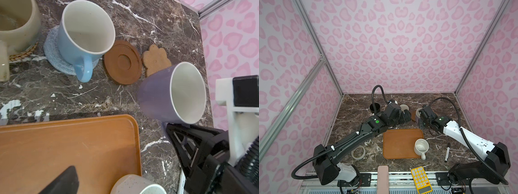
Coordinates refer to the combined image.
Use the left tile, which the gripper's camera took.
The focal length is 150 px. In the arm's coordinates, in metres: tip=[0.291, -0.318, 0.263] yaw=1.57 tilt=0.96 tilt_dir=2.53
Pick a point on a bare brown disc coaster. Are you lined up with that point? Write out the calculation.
Bare brown disc coaster: pixel (123, 62)
Where the gripper would land if lowered straight down: (60, 148)
Gap right in the image: about 0.115 m
Gap up in the image: about 0.189 m
Image right, in the arm's axes = (cos(yaw), sin(yaw)) = (cos(1.57), sin(1.57)) = (0.001, 1.000)
Image up, in the arm's axes = (-sin(yaw), cos(yaw)) = (-1.000, 0.001)
Move = gap right * image right + gap up * image up = 0.115 * (0.001, 1.000) + 0.189 * (-1.000, 0.001) = (-0.189, 0.115) m
New position = tip + move = (0.291, -0.318) + (-0.189, 0.115) = (0.102, -0.203) m
Length of the move = sqrt((-0.189)^2 + 0.115^2) = 0.221 m
Lined up (within 0.02 m)? 0.221 >= 0.02, so no
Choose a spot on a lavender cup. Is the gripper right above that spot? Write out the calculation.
Lavender cup: pixel (163, 96)
Where the gripper would land if lowered straight down: (60, 148)
Gap right in the image: about 0.086 m
Gap up in the image: about 0.071 m
Image right, in the arm's axes = (cos(yaw), sin(yaw)) = (cos(1.57), sin(1.57)) = (0.001, 1.000)
Image up, in the arm's axes = (-sin(yaw), cos(yaw)) = (-1.000, 0.001)
Move = gap right * image right + gap up * image up = 0.086 * (0.001, 1.000) + 0.071 * (-1.000, 0.001) = (-0.071, 0.086) m
New position = tip + move = (0.291, -0.318) + (-0.071, 0.086) = (0.220, -0.232) m
Length of the move = sqrt((-0.071)^2 + 0.086^2) = 0.112 m
Lined up (within 0.02 m)? 0.112 >= 0.02, so no
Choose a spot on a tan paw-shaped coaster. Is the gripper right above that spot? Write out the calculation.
Tan paw-shaped coaster: pixel (157, 59)
Where the gripper would land if lowered straight down: (60, 148)
Gap right in the image: about 0.230 m
Gap up in the image: about 0.228 m
Image right, in the arm's axes = (cos(yaw), sin(yaw)) = (cos(1.57), sin(1.57)) = (0.001, 1.000)
Image up, in the arm's axes = (-sin(yaw), cos(yaw)) = (-1.000, 0.001)
Move = gap right * image right + gap up * image up = 0.230 * (0.001, 1.000) + 0.228 * (-1.000, 0.001) = (-0.228, 0.230) m
New position = tip + move = (0.291, -0.318) + (-0.228, 0.230) = (0.063, -0.088) m
Length of the move = sqrt((-0.228)^2 + 0.230^2) = 0.324 m
Lined up (within 0.02 m)? 0.324 >= 0.02, so no
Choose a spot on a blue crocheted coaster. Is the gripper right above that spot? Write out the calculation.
Blue crocheted coaster: pixel (52, 51)
Where the gripper would land if lowered straight down: (60, 148)
Gap right in the image: about -0.037 m
Gap up in the image: about 0.168 m
Image right, in the arm's axes = (cos(yaw), sin(yaw)) = (cos(1.57), sin(1.57)) = (0.001, 1.000)
Image up, in the arm's axes = (-sin(yaw), cos(yaw)) = (-1.000, 0.001)
Move = gap right * image right + gap up * image up = -0.037 * (0.001, 1.000) + 0.168 * (-1.000, 0.001) = (-0.168, -0.037) m
New position = tip + move = (0.291, -0.318) + (-0.168, -0.037) = (0.123, -0.355) m
Length of the move = sqrt((-0.168)^2 + (-0.037)^2) = 0.172 m
Lined up (within 0.02 m)? 0.172 >= 0.02, so no
